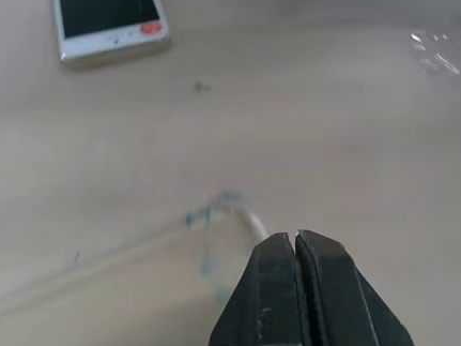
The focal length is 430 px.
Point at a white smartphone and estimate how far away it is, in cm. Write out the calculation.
Position in the image: (110, 18)
Endpoints: (56, 19), (162, 10)
Apparent size = sqrt((162 - 56)^2 + (19 - 10)^2) = 106 px
Real size ≈ 5.4 cm
Depth = focal length * real size / apparent size = 430 * 5.4 / 106 = 21.9 cm
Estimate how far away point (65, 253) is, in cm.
14.2
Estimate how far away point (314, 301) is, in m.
0.069
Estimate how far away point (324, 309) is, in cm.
6.7
